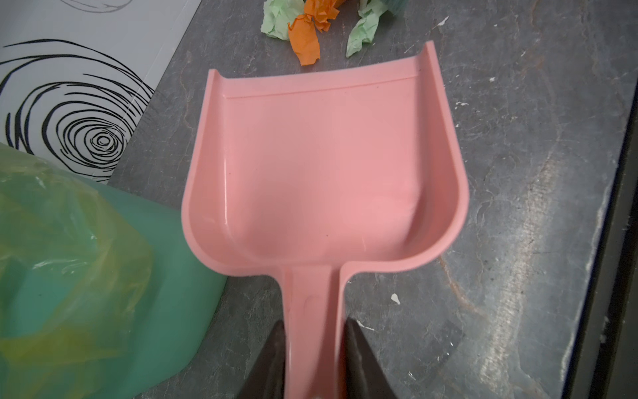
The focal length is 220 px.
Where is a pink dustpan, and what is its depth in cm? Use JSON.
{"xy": [326, 185], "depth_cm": 13.6}
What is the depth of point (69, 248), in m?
0.131
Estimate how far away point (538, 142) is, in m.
0.225
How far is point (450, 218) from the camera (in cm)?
9.6
